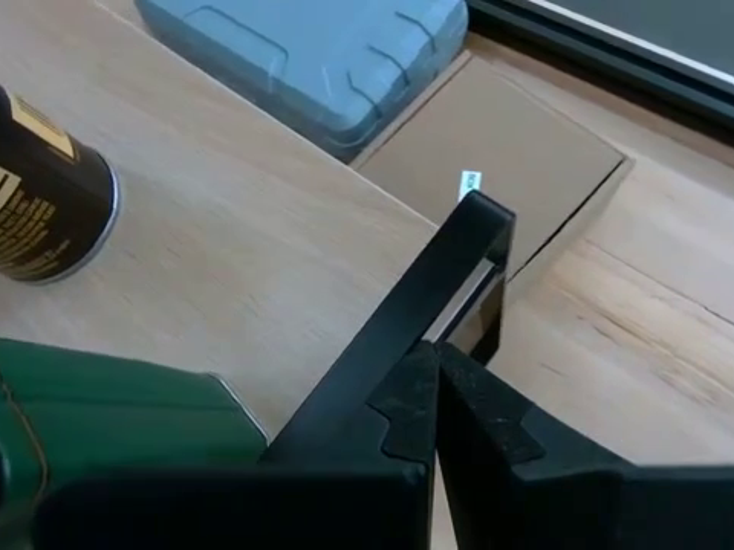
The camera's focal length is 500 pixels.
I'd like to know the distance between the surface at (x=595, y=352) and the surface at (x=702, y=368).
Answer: 5.2cm
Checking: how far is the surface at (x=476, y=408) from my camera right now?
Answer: 7.2cm
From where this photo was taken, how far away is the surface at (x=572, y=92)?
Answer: 29.9cm
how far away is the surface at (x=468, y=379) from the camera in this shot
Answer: 8.3cm
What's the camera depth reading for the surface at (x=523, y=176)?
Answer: 23.6cm
